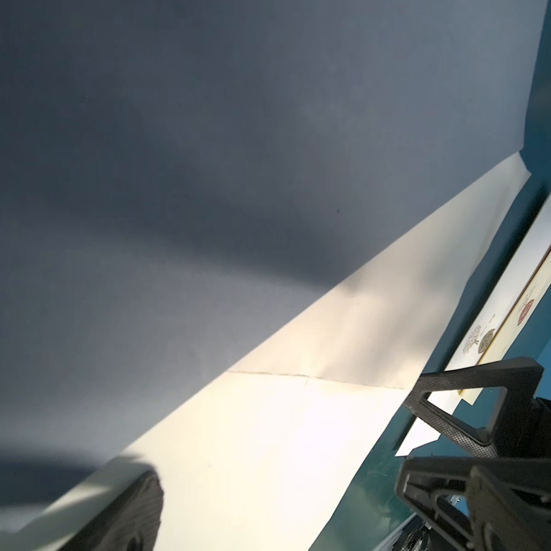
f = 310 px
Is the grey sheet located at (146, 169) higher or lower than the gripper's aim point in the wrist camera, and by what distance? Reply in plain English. Aligning the fingers with the grey sheet, as seen in the wrist camera, takes a vertical move of 82mm up.
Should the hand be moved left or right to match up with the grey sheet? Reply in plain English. Relative to my fingers, the grey sheet is on my left.
